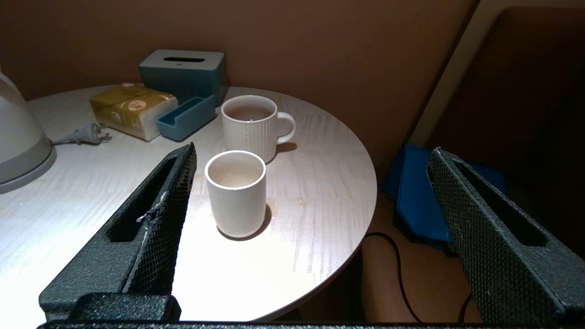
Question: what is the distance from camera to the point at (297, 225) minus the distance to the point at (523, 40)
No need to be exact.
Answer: -21 centimeters.

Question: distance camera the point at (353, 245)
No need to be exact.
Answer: 39 centimeters.

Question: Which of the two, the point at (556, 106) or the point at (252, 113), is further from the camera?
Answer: The point at (556, 106).

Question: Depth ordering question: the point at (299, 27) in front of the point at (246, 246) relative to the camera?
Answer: No.

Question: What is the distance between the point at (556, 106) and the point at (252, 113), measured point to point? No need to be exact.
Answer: 76 centimeters.

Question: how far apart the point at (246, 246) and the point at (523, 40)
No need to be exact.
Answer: 72 centimeters.

